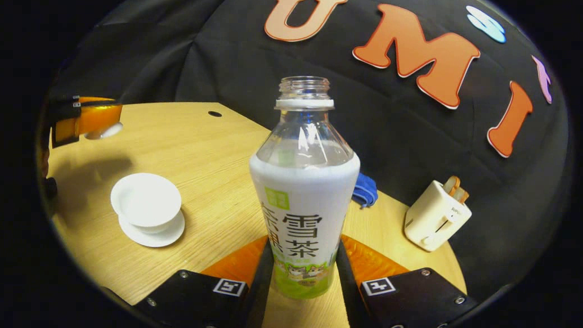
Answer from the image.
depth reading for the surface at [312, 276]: 114mm.
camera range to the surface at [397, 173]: 499mm.
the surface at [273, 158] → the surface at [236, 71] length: 737mm.
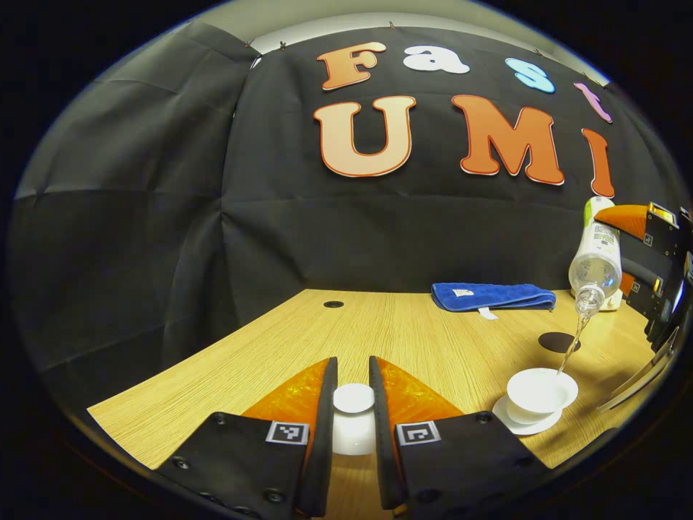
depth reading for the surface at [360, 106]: 566mm.
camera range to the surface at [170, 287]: 482mm.
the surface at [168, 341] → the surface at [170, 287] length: 172mm.
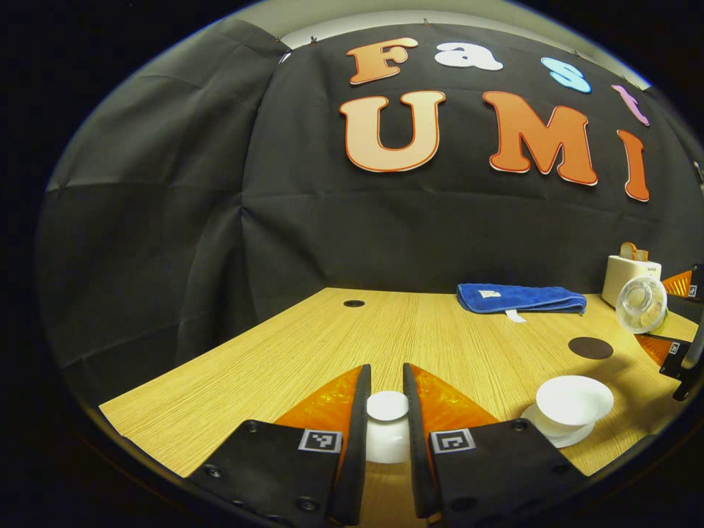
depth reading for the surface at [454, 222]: 573mm.
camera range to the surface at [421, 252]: 630mm.
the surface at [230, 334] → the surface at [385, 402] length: 704mm.
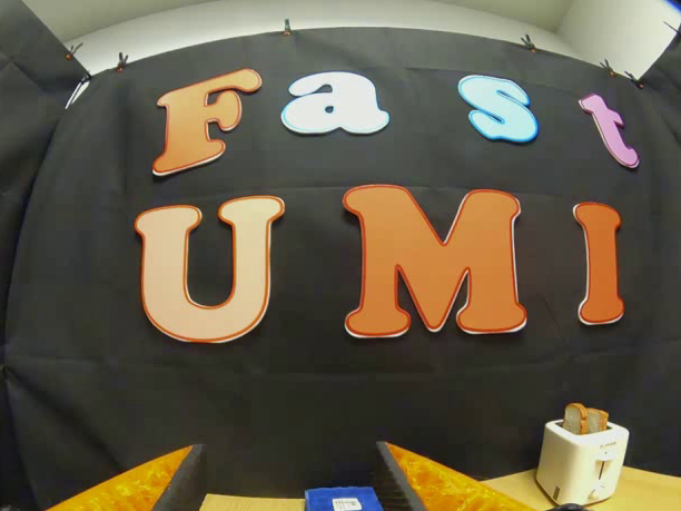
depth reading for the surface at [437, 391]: 586mm.
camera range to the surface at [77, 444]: 499mm.
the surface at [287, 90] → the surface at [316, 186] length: 344mm.
